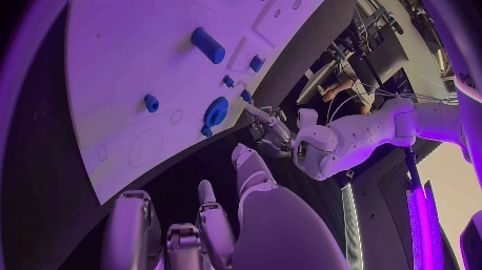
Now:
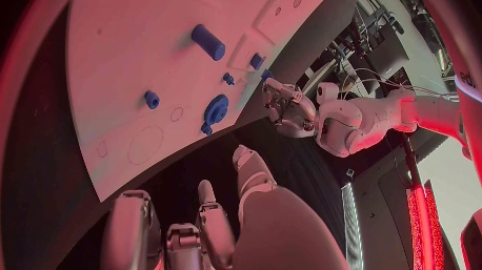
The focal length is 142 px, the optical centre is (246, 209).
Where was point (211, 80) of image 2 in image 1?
[210, 83]
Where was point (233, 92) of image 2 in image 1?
[232, 95]
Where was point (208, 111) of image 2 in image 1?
[208, 114]
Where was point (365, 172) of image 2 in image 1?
[365, 173]
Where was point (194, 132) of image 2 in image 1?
[194, 135]
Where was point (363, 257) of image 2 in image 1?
[363, 258]
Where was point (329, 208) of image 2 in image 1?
[329, 209]
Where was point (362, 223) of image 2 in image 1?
[362, 224]
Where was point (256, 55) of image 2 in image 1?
[255, 57]
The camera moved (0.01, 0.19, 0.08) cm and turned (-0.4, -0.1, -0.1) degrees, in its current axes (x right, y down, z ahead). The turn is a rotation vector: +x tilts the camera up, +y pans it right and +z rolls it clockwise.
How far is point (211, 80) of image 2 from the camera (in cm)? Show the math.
In image 1: (210, 83)
Lens distortion: too large to triangulate
Depth by eye: about 18.9 cm
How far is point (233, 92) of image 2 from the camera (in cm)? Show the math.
In image 1: (232, 95)
Lens distortion: too large to triangulate
Depth by eye: about 27.3 cm
